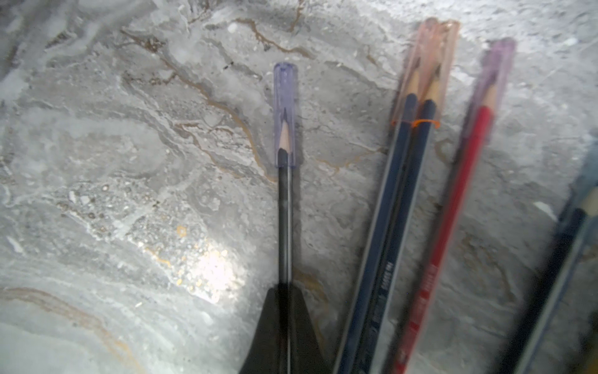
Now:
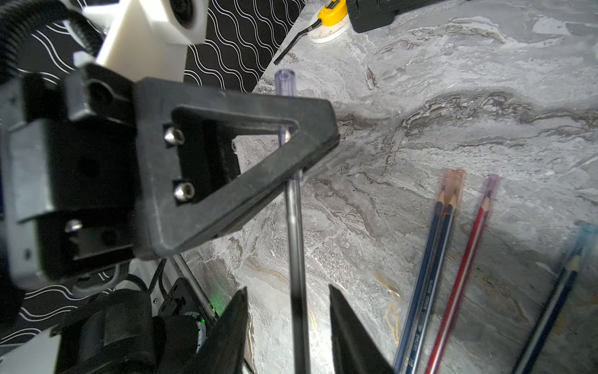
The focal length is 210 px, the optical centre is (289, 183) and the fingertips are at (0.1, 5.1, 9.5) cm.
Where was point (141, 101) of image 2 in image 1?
out of view
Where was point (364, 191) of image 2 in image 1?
[251, 71]
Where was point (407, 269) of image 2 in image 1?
[341, 242]
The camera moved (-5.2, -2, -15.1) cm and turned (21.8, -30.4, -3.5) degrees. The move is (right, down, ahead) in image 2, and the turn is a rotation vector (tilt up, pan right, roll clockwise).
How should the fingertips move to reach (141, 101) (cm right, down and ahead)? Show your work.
In image 1: out of view, so can't triangulate
Estimated depth ≈ 8.4 cm
Right of the camera ≈ -5.9 cm
Down from the camera ≈ -3.1 cm
From the fingertips = (right, down, depth) - fingertips = (-5.9, -3.1, 8.4) - (0.1, 5.1, 9.5) = (-6.0, -8.2, -1.1) cm
If I closed now, would that point be between the fingertips? no
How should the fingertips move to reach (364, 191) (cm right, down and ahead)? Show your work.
In image 1: (251, 71)
Lens distortion: small, but non-square pixels can throw off triangulation
Estimated depth ≈ 26.5 cm
Right of the camera = (x - centre x) × depth / focal length = (364 - 289) × 26.5 / 210 = 9.5 cm
Down from the camera = (y - centre y) × depth / focal length = (191 - 183) × 26.5 / 210 = 1.0 cm
From the fingertips = (right, down, depth) - fingertips = (9.5, 1.0, 26.5) - (0.1, 5.1, 9.5) = (9.4, -4.1, 17.0) cm
If I closed now, would that point be between the fingertips? no
